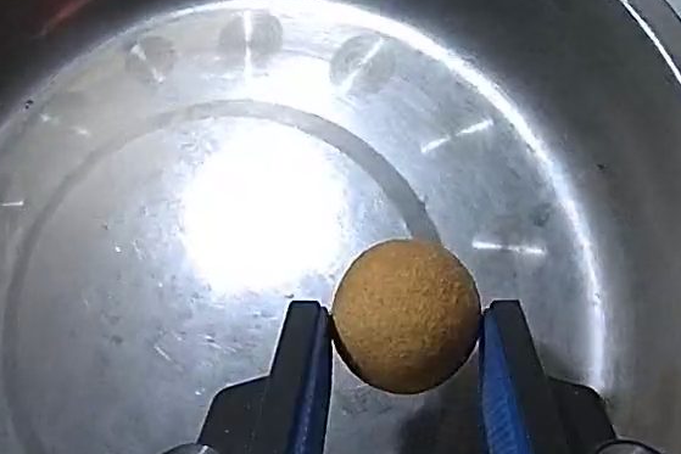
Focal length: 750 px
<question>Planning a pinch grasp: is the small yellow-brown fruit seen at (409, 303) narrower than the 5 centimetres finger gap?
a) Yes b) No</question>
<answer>a</answer>
